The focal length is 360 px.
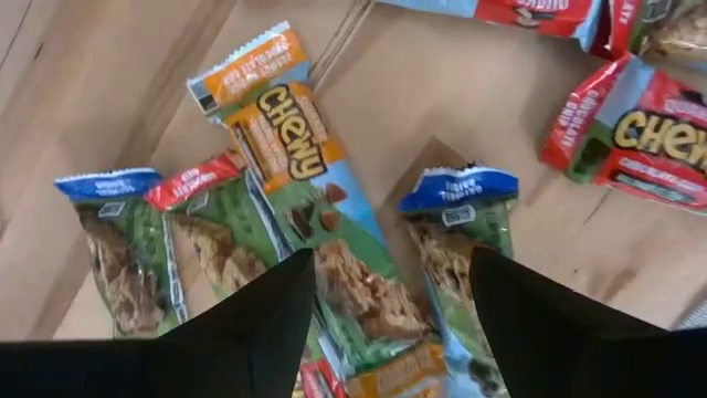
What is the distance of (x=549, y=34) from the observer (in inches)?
4.81

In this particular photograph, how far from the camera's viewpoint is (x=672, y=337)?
45 millimetres

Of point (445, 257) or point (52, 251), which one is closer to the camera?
point (445, 257)

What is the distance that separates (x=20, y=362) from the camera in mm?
35

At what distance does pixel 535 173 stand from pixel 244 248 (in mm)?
111

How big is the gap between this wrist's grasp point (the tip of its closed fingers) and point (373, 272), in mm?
25

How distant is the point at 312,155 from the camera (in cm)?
12.9

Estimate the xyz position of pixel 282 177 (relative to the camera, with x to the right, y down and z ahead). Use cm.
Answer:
(-2.7, -0.8, 13.1)

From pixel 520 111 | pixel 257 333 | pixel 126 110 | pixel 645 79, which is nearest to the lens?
pixel 257 333

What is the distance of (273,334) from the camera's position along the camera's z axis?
68mm

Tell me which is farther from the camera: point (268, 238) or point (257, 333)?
point (268, 238)

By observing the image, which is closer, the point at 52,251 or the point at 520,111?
the point at 520,111

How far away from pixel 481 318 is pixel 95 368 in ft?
0.285

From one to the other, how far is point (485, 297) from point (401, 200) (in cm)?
4.8

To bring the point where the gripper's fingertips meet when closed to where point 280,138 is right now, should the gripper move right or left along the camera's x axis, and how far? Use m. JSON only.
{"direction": "left", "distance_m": 0.039}

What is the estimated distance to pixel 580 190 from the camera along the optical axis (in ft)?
0.421

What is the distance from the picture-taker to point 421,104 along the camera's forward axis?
132 mm

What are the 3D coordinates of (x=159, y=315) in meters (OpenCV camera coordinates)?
(-0.080, 0.047, 0.144)

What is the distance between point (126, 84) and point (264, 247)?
3.54 inches

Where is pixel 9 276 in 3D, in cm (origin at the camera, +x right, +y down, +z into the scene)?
(-16.8, 3.7, 17.1)

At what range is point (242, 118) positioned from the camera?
5.19 inches

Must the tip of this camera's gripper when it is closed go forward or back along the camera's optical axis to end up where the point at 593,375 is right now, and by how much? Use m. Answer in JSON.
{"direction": "back", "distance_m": 0.052}

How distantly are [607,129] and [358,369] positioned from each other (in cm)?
12.1

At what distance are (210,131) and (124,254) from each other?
0.196 feet

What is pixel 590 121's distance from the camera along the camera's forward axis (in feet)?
0.374

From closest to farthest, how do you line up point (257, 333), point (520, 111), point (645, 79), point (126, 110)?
1. point (257, 333)
2. point (645, 79)
3. point (520, 111)
4. point (126, 110)

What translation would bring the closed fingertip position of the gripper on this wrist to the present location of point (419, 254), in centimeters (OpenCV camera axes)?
(1.3, 0.3, 3.0)
